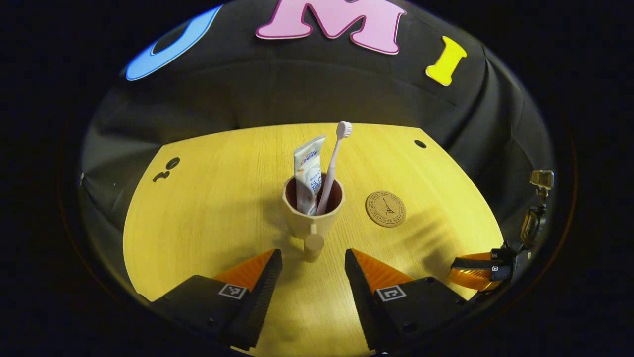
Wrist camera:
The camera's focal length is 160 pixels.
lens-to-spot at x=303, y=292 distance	18.6 cm
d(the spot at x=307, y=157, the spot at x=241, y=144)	32.1 cm
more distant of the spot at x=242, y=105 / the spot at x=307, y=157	The spot at x=242, y=105
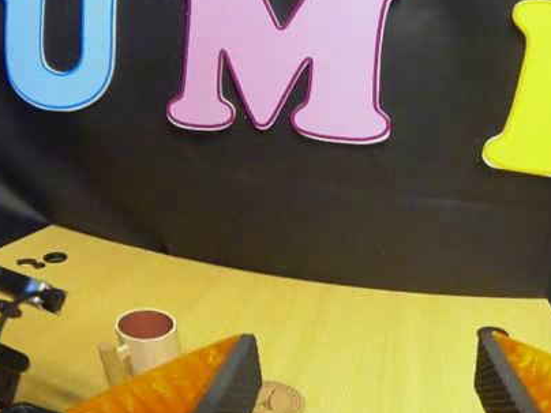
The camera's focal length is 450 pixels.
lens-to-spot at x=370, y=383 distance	52.3 cm
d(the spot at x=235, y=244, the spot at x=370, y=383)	37.7 cm
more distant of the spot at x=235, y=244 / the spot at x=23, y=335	The spot at x=235, y=244
